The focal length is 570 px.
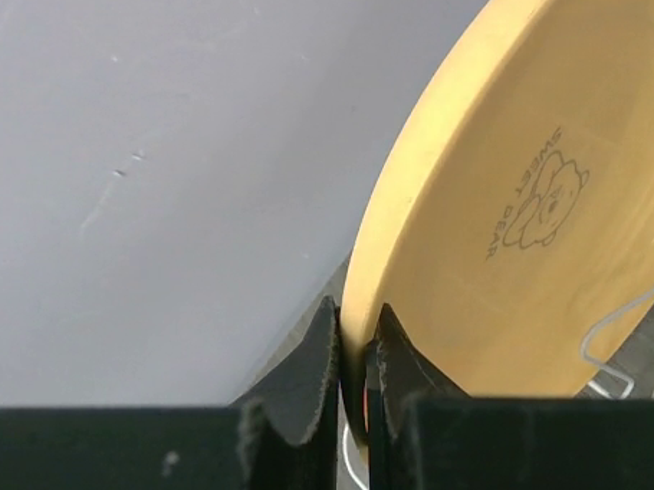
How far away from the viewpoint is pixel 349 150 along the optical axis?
396 mm

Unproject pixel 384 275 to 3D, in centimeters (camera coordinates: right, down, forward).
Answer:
(1.1, 0.6, 11.0)

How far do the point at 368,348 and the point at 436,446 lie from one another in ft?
0.250

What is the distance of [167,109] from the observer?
0.316 m

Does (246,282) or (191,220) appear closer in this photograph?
(191,220)

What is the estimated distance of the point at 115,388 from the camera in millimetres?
421

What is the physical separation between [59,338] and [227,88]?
7.56 inches

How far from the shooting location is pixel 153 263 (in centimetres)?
37.3

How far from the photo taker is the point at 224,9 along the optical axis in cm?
29.9

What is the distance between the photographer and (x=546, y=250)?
0.612ft

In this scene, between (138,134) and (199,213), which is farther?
(199,213)

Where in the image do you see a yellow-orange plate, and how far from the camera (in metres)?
(587, 157), 0.170 metres

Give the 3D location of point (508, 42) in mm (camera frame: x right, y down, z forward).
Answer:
(30, -34, 93)

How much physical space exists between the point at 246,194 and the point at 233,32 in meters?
0.106

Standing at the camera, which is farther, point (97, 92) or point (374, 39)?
point (374, 39)

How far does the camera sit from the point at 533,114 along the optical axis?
0.140m

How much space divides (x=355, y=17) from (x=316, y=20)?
26 mm

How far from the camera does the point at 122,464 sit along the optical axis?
3.3cm
